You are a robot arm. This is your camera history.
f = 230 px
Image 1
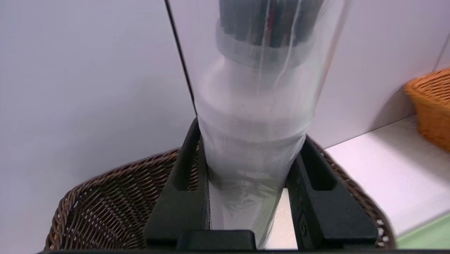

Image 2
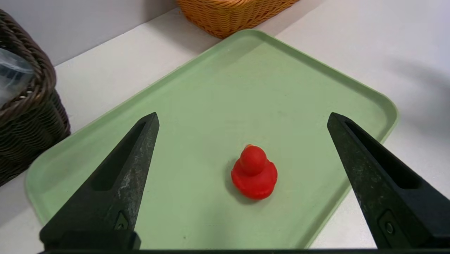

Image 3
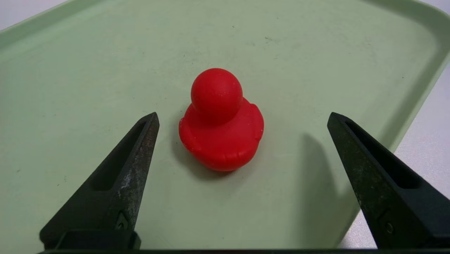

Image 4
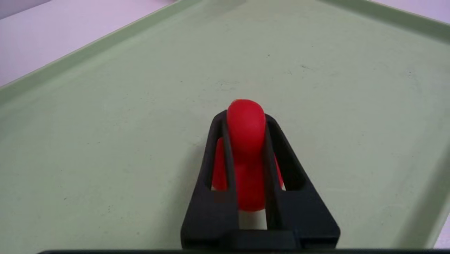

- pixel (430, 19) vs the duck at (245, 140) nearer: duck at (245, 140)
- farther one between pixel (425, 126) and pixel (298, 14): pixel (298, 14)
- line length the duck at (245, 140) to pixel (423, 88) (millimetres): 157
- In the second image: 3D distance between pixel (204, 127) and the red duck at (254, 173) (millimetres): 95
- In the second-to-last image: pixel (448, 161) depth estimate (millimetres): 134
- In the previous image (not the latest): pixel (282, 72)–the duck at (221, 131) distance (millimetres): 82
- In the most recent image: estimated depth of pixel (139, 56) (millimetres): 206
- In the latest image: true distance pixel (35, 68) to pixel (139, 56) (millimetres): 104
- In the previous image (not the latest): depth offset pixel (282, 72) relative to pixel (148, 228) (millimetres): 54
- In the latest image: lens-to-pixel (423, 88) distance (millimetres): 168
